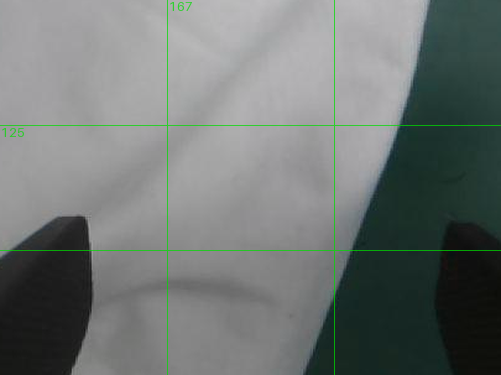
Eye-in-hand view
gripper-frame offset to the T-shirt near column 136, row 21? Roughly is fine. 1 inch left, then 1 inch up, then 2 inches forward
